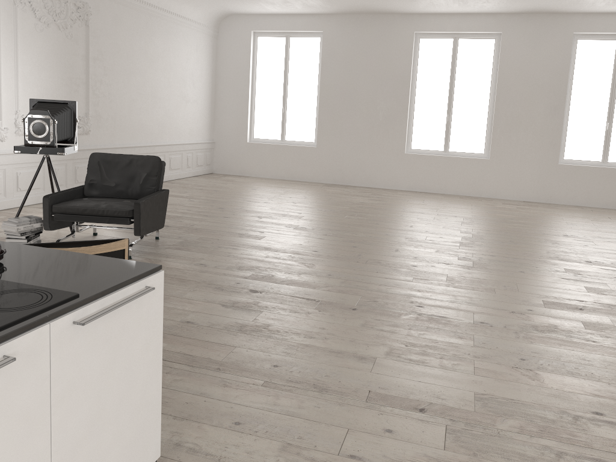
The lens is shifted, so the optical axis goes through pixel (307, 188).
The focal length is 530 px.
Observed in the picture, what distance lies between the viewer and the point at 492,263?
19.2 ft

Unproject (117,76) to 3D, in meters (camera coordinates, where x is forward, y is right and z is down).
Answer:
(9.37, -3.37, -1.97)

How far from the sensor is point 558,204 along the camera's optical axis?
11.0m

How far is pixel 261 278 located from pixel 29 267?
3068 mm

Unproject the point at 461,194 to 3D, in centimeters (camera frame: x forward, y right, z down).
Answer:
(1154, 334, 12)

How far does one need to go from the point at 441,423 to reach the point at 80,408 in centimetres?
177

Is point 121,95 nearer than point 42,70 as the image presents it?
No

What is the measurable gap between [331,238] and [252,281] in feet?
6.78

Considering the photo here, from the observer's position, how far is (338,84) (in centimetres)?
1207

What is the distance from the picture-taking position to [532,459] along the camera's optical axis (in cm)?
240

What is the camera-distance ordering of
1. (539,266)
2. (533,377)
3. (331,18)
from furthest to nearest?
(331,18) → (539,266) → (533,377)

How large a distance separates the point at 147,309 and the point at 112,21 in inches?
330

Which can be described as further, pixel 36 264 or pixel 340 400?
pixel 340 400

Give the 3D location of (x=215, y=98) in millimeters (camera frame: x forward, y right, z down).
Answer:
(12988, -2270, -2201)

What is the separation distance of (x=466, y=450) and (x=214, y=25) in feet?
38.3

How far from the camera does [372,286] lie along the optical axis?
189 inches

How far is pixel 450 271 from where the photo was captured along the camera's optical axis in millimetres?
5445

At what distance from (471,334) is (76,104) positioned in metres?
4.88

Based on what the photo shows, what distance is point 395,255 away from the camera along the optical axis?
19.5 feet

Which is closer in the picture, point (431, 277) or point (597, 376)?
point (597, 376)

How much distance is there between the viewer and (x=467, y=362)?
335cm

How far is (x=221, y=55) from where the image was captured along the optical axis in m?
12.8

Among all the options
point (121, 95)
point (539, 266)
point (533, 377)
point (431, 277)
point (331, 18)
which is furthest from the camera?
point (331, 18)
